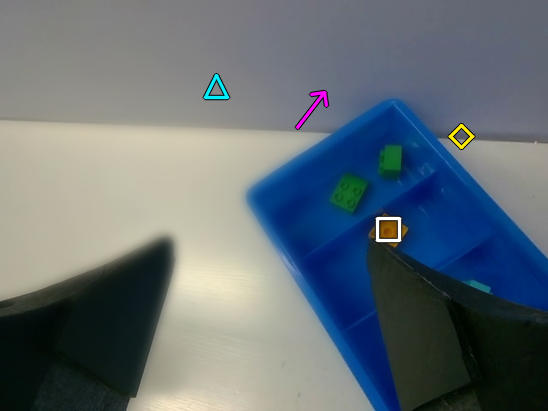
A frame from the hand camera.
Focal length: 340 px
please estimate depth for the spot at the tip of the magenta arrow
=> About 15.1 in.
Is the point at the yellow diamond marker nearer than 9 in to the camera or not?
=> No.
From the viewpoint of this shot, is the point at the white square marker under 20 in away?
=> Yes.
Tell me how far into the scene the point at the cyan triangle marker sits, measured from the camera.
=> About 15.8 in.
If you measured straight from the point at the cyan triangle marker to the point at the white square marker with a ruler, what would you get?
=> About 10.3 in.
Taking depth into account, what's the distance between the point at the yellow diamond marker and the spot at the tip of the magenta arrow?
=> About 7.5 in.
